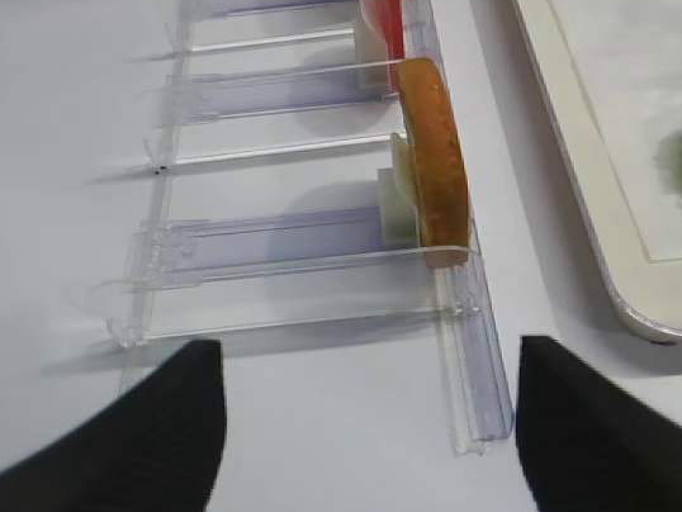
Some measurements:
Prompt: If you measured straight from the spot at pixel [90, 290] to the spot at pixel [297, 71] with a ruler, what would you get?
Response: 18.3 cm

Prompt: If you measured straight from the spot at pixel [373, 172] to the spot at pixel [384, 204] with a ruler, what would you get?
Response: 6.7 cm

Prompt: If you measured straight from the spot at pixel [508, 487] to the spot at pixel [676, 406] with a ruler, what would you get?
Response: 7.9 cm

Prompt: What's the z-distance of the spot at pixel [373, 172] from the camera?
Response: 34.7 cm

